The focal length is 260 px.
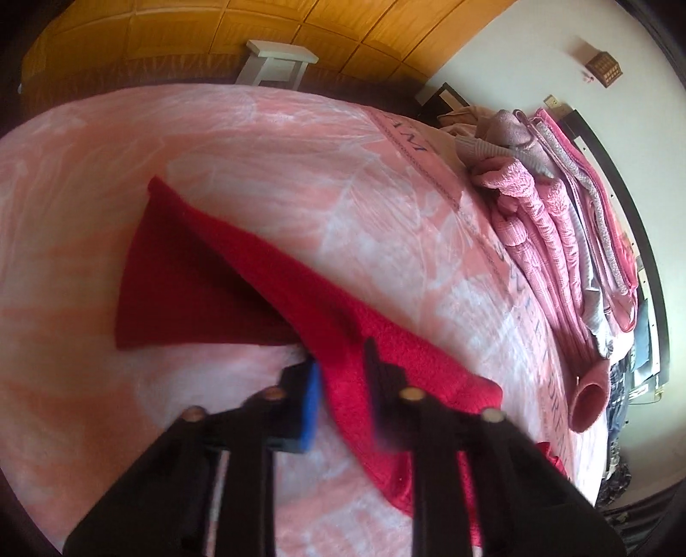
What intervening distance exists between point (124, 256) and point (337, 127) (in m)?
0.27

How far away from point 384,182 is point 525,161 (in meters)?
0.22

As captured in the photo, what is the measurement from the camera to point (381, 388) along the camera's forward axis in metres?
0.08

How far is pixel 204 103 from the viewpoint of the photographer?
0.19 m

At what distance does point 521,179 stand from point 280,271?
0.30 metres

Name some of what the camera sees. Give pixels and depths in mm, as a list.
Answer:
- white stool [279, 61]: 809 mm
- red knitted sweater [274, 274]: 138 mm

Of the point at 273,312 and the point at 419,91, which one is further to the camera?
the point at 419,91

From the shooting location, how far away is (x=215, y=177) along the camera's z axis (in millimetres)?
161

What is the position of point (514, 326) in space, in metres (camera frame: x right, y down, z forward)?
(0.210, 0.055, 0.274)

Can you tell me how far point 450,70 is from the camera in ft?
4.31

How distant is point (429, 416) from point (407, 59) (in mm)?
1882

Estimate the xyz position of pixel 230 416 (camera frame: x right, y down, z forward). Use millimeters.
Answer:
(-33, 39, 64)

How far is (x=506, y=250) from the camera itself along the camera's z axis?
1.062 ft

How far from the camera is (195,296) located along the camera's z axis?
4.54 inches

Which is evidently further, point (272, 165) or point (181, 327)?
point (272, 165)

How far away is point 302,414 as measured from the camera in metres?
0.07

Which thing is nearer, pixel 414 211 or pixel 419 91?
pixel 414 211

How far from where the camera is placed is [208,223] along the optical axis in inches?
5.20
